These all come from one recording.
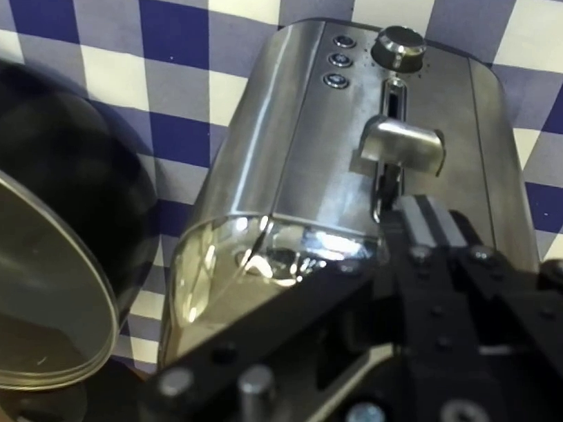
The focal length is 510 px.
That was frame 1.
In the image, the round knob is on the right.
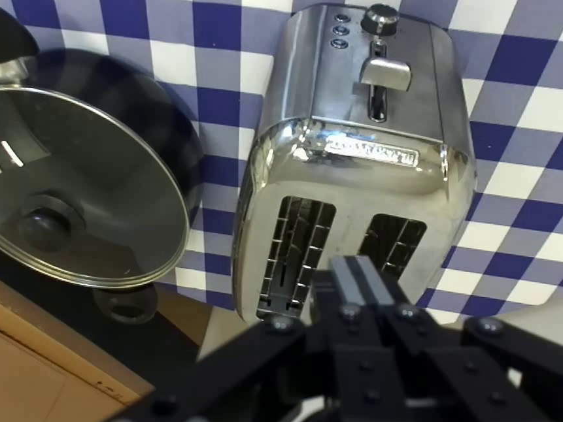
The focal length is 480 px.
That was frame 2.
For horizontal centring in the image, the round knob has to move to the right.
